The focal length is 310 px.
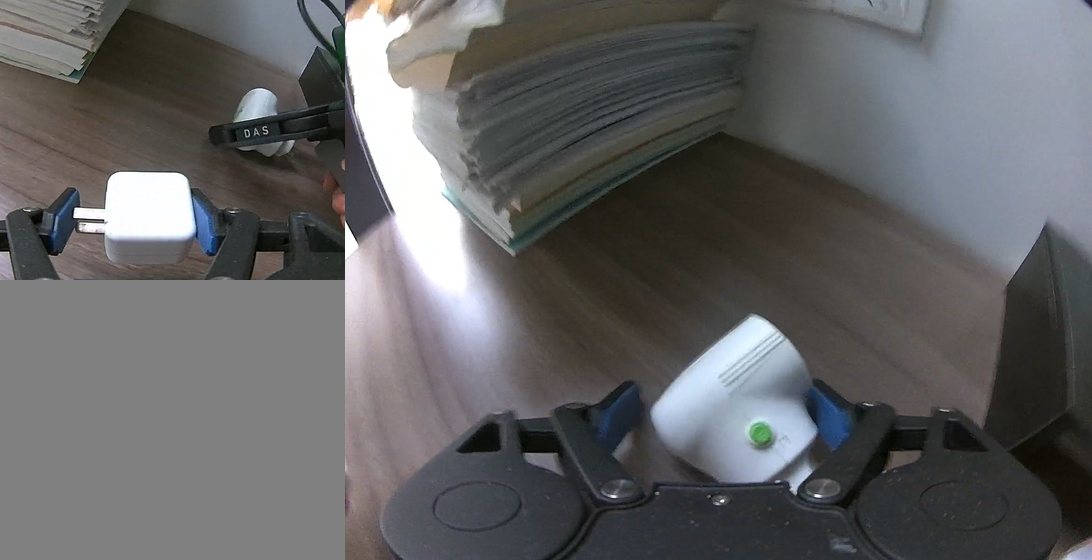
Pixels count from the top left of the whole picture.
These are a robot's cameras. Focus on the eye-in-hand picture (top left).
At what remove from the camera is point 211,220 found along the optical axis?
0.374ft

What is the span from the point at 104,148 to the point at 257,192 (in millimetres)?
149

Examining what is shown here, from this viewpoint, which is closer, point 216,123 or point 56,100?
point 56,100

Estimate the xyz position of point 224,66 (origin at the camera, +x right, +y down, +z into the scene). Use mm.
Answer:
(82, -113, 458)

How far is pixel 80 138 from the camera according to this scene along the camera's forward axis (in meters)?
0.254

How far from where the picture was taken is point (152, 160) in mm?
264

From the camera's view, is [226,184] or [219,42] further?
[219,42]

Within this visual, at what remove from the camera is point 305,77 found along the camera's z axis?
49.8 centimetres

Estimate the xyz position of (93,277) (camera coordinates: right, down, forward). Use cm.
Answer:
(-4.7, 8.7, 17.2)

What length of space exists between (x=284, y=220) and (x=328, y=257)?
0.209m

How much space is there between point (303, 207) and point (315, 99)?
0.223 m

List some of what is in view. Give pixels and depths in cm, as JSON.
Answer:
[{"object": "white charger cube", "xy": [148, 216], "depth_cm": 12.9}]

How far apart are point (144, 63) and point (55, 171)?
0.211 metres

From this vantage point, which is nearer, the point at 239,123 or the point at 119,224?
the point at 119,224

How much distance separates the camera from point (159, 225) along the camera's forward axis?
0.126 m

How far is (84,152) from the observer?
0.245 metres

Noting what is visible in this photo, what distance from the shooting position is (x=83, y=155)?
0.241 meters

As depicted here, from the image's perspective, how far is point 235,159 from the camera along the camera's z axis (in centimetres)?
30.5
